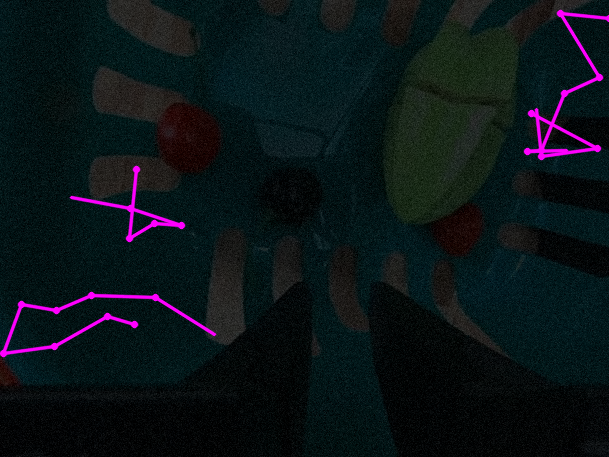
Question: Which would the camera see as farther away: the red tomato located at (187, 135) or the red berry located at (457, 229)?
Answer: the red berry

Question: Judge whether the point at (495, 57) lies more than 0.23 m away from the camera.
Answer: no

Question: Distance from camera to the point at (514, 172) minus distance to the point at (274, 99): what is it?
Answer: approx. 0.029 m

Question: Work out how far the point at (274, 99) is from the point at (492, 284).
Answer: approx. 0.140 m

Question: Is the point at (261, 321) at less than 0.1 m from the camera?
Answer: yes

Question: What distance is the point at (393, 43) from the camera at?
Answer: approx. 0.175 m

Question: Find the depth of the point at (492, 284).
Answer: approx. 0.206 m

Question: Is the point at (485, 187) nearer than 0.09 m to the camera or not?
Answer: no

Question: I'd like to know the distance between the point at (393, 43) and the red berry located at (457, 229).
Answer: approx. 0.085 m

